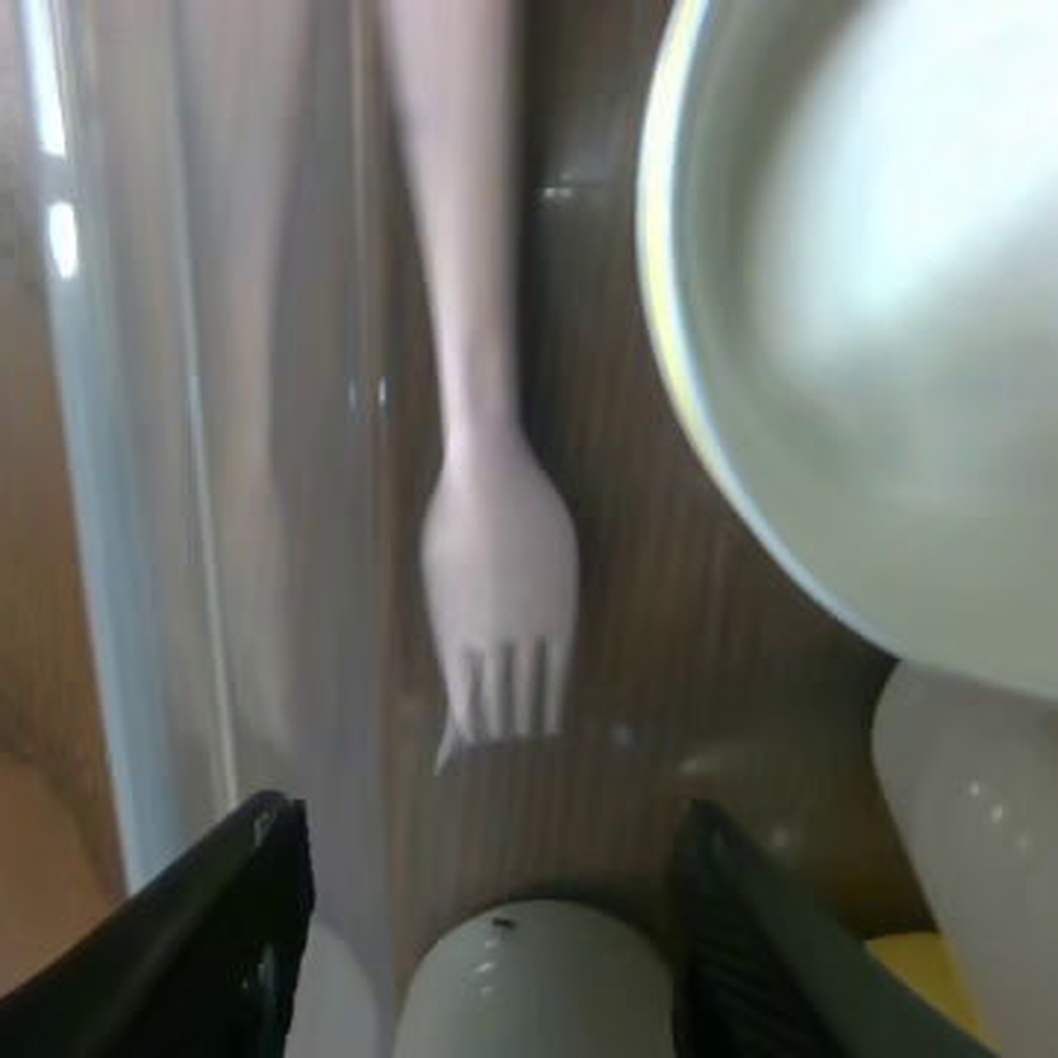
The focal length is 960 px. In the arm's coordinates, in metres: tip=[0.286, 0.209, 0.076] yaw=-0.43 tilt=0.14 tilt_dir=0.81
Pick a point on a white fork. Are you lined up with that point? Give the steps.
White fork: at (501, 539)
Spot straight below the gripper: (456, 565)
Offset right in the picture ≈ 0.009 m
Offset up in the picture ≈ 0.005 m
Picture right, in the arm's axes = (cos(yaw), sin(yaw)) = (cos(-0.43), sin(-0.43)) = (0.909, -0.417)
Picture up, in the arm's axes = (-sin(yaw), cos(yaw)) = (0.417, 0.909)
Move = offset right × picture right + offset up × picture up = 0.009 × (0.909, -0.417) + 0.005 × (0.417, 0.909) = (0.010, 0.001) m
New position = tip + move = (0.286, 0.209) + (0.010, 0.001) = (0.296, 0.210) m
Distance to move = √(0.010² + 0.001²) = 0.010 m
Lined up (within 0.02 m)? 0.010 < 0.02, so yes
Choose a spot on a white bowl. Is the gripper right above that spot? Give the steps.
White bowl: at (1056, 221)
Spot straight below the gripper: (456, 565)
Offset right in the picture ≈ 0.099 m
Offset up in the picture ≈ 0.064 m
Picture right, in the arm's axes = (cos(yaw), sin(yaw)) = (cos(-0.43), sin(-0.43)) = (0.909, -0.417)
Picture up, in the arm's axes = (-sin(yaw), cos(yaw)) = (0.417, 0.909)
Move = offset right × picture right + offset up × picture up = 0.099 × (0.909, -0.417) + 0.064 × (0.417, 0.909) = (0.117, 0.017) m
New position = tip + move = (0.286, 0.209) + (0.117, 0.017) = (0.403, 0.226) m
Distance to move = √(0.117² + 0.017²) = 0.118 m
Lined up (within 0.02 m)? 0.118 ≥ 0.02, so no
